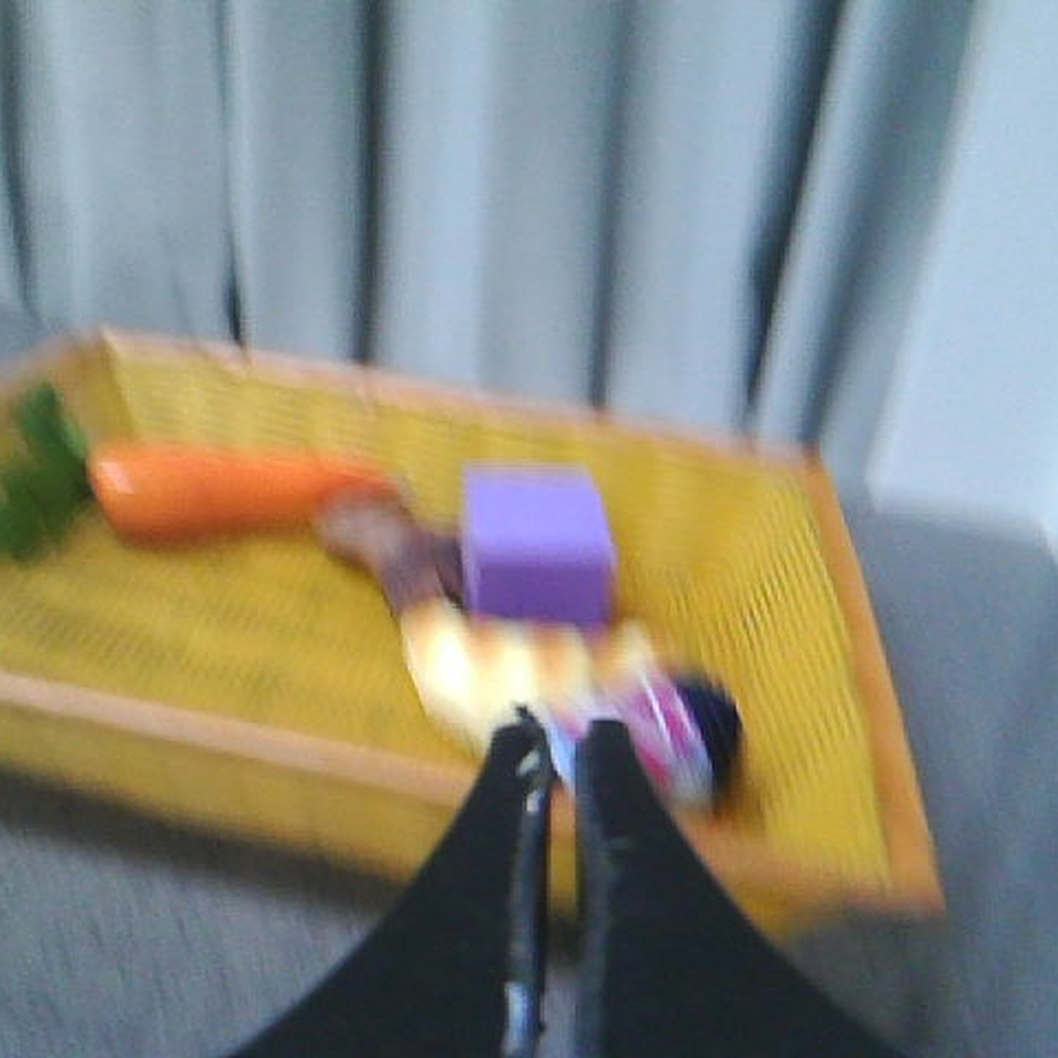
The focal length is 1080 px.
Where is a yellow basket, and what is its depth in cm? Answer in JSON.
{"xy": [214, 684], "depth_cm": 43.3}
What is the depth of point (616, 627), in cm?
50.9
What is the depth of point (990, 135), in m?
0.605
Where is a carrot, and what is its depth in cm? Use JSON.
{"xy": [166, 494], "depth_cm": 50.0}
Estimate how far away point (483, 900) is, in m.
0.079
